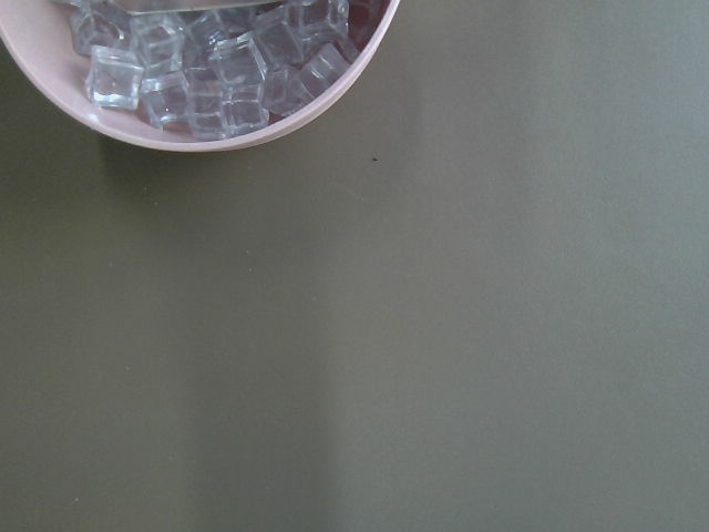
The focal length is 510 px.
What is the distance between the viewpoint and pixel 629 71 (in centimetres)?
31.0

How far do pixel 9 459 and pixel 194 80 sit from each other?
28.4 cm

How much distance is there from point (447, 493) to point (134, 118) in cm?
29.0

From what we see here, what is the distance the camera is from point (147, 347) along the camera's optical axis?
33.7 centimetres

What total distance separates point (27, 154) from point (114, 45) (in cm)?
12.1

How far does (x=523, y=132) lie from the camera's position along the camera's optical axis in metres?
0.316

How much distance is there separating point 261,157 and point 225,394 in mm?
155

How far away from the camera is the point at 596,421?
1.045 feet

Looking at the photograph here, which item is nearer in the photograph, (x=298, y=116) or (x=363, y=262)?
(x=298, y=116)

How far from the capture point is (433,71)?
318 mm

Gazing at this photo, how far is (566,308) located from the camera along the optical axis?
31.7 centimetres

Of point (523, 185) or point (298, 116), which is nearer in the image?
point (298, 116)

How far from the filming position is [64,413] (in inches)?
13.46

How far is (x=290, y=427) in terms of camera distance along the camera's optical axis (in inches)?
13.08

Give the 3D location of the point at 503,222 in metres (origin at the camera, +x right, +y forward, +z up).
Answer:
(0.092, 0.318, 0.026)

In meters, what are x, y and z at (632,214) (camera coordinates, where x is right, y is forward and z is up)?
(0.169, 0.313, 0.030)

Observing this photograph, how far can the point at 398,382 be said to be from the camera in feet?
1.070

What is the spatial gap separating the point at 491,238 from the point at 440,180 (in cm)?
4.8

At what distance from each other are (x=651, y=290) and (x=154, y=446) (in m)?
0.332

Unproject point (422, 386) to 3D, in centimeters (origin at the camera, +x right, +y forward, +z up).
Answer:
(4.2, 32.5, -7.7)
